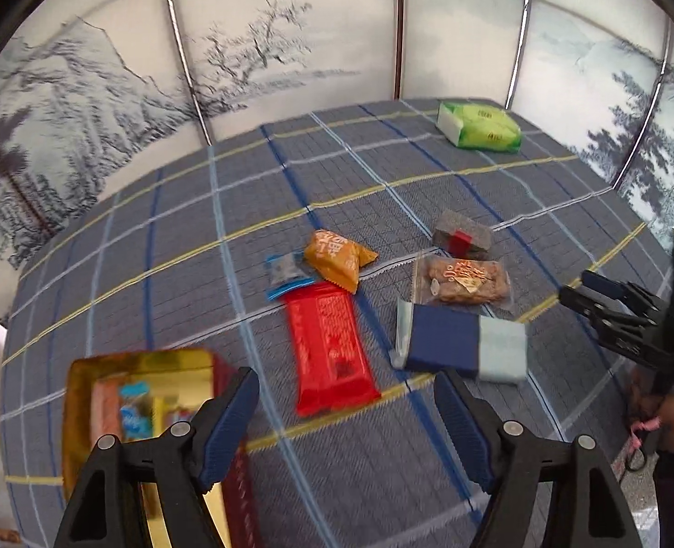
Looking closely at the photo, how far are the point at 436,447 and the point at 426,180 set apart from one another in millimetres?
314

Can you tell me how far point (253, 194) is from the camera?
1.162 ft

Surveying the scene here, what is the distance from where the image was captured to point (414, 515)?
14.2cm

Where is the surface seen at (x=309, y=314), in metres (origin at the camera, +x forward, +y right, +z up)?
(0.231, -0.023, -0.033)

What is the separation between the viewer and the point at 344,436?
183 millimetres

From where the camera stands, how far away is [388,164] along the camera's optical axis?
37.8cm

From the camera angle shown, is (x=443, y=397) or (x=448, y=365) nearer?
(x=443, y=397)

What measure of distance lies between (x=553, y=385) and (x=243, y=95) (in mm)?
737

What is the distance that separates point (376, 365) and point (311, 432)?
74mm

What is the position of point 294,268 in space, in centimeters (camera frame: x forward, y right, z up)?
(24.7, -3.7, 0.5)

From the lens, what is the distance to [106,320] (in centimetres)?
25.4

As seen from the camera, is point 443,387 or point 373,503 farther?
point 373,503

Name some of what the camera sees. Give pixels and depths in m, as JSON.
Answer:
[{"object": "red bar", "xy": [328, 348], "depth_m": 0.213}, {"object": "gold tin", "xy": [137, 366], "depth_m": 0.192}]

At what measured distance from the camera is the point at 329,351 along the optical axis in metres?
0.211

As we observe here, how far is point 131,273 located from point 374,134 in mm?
423

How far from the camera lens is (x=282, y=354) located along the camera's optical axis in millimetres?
226

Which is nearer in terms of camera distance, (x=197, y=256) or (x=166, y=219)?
(x=197, y=256)

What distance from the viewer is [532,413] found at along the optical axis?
17.5cm
